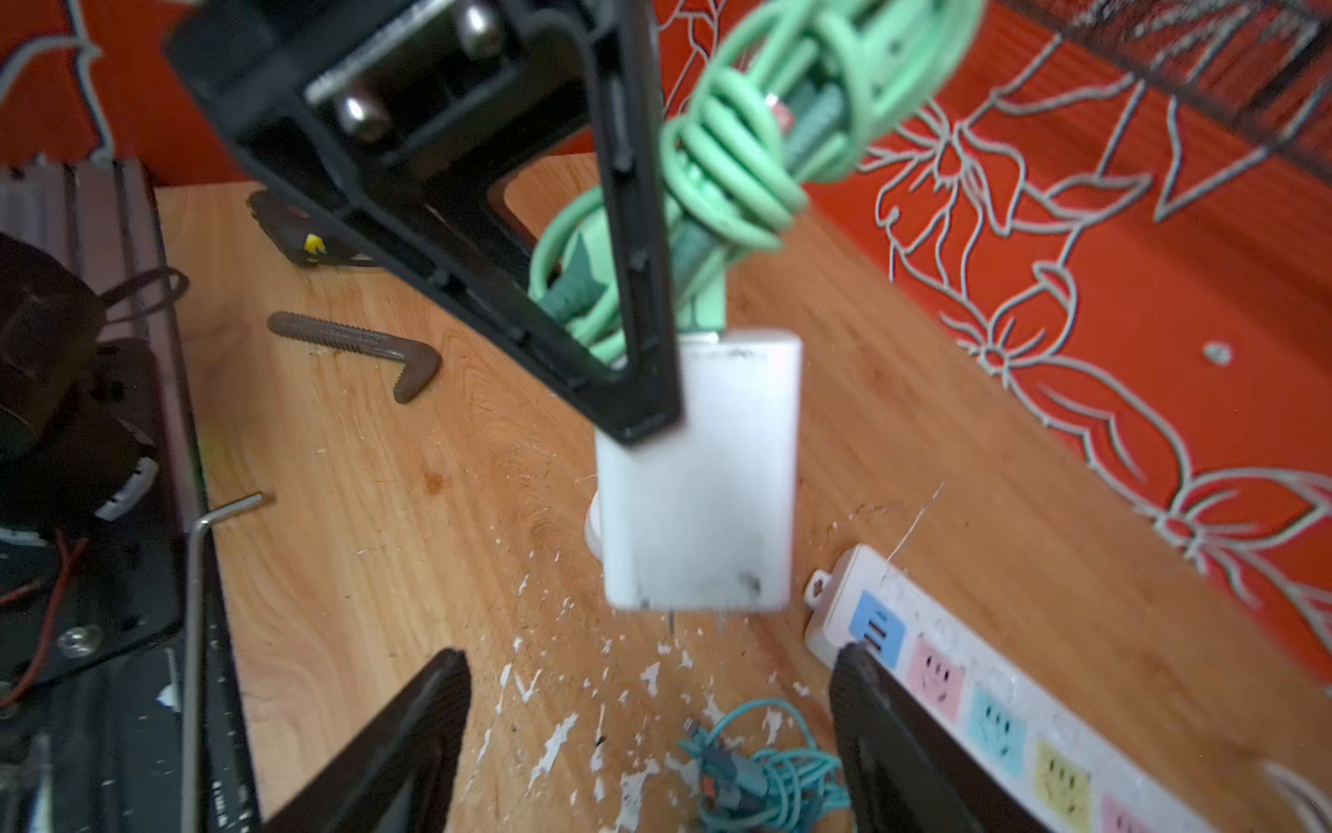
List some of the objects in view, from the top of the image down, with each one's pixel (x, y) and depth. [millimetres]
- teal cable bundle: [799, 92]; 78 mm
- brown metal hex key: [421, 362]; 359 mm
- teal cable bundle: [792, 790]; 248 mm

